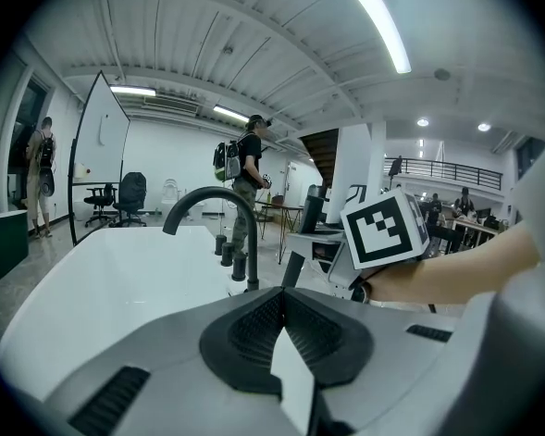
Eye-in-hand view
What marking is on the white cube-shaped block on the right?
A black and white square fiducial marker
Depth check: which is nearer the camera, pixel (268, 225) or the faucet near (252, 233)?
faucet near (252, 233)
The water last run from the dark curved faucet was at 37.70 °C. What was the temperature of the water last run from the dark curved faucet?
37.70 °C
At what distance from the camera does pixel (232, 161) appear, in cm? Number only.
133
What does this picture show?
A wide-angle view from a gripper in a large white indoor space, with a white tub and a dark curved faucet in front and people, office chairs and a whiteboard behind.
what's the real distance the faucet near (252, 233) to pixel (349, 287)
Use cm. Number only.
25
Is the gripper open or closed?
The gripper looks closed, with its black fingers meeting at the tips.
